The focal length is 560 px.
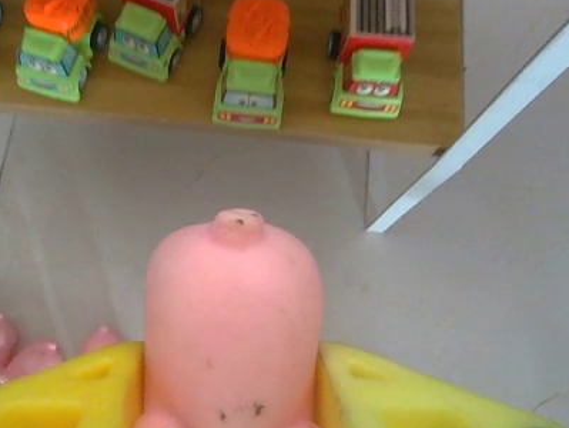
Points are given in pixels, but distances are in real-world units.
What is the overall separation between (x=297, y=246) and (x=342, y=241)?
0.32 m

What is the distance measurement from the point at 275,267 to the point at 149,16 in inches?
6.90

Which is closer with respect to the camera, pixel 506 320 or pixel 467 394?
pixel 467 394

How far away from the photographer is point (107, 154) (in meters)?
0.41

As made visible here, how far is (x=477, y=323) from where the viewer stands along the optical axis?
1.310 feet

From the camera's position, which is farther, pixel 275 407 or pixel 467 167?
pixel 467 167

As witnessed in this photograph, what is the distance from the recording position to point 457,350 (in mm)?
394

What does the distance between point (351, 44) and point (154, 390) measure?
179 mm

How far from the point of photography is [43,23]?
217 mm

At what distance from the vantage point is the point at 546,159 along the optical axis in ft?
1.42

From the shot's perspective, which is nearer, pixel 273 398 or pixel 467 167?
pixel 273 398

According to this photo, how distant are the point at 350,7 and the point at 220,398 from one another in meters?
0.19

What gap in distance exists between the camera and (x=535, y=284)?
1.344 ft

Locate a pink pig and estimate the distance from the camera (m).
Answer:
(236, 311), 0.080 m

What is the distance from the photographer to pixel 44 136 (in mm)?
404

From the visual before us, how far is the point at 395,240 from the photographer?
408 millimetres

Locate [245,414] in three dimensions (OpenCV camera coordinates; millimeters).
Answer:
(-6, 28, 81)

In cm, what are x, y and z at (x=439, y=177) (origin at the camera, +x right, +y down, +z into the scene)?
(7.4, -1.8, 27.7)
